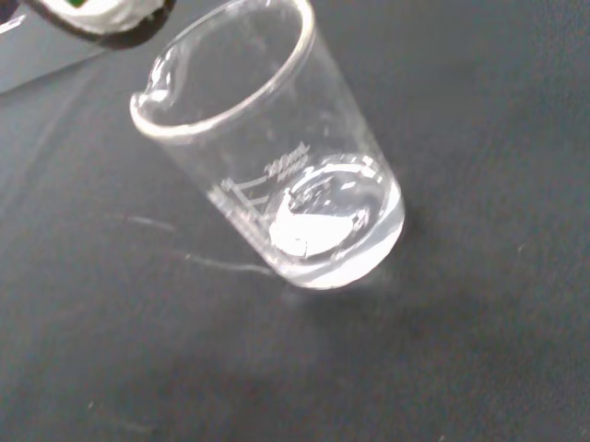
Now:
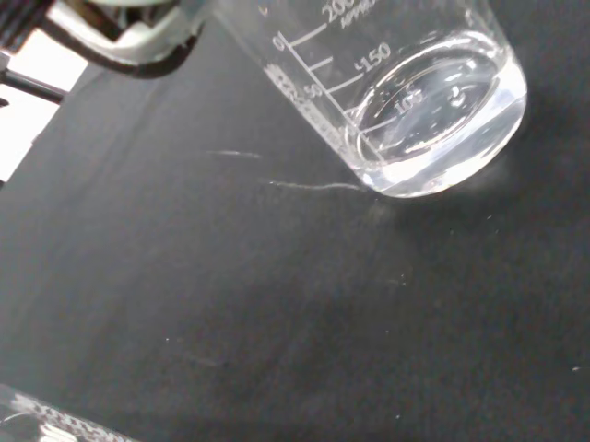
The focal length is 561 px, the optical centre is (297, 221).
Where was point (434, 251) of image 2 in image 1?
[336, 338]
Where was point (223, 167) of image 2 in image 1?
[135, 233]
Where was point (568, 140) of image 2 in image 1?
[432, 256]
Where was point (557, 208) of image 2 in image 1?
[425, 311]
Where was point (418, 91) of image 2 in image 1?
[329, 218]
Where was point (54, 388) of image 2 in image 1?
out of view
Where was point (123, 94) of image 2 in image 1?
[7, 130]
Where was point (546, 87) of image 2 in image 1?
[416, 208]
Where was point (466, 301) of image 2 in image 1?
[362, 382]
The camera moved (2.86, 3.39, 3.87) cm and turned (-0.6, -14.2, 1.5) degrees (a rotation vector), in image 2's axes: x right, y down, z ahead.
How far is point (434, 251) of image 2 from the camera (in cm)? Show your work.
In image 1: (336, 338)
Lens distortion: small
Without the rotation = (336, 338) rotated by (0.6, 14.2, -1.5) degrees = (484, 335)
Parallax in y = 335 - 251 = 84 px
Pixels from centre = 335 - 221 = 114 px
Depth = (focal length * move down - pixels from centre * move ahead) / parallax = (561 * 3.39 - 114 * 3.87) / 84 = (1901.79 - 441.18) / 84 = 1460.61 / 84 = 17.4 cm
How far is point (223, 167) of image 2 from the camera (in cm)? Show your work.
In image 1: (135, 233)
Lens distortion: small
Without the rotation = (135, 233) rotated by (0.6, 14.2, -1.5) degrees = (279, 229)
Parallax in y = 229 - 167 = 62 px
Pixels from centre = 229 - 221 = 8 px
Depth = (focal length * move down - pixels from centre * move ahead) / parallax = (561 * 3.39 - 8 * 3.87) / 62 = (1901.79 - 30.96) / 62 = 1870.83 / 62 = 30.2 cm
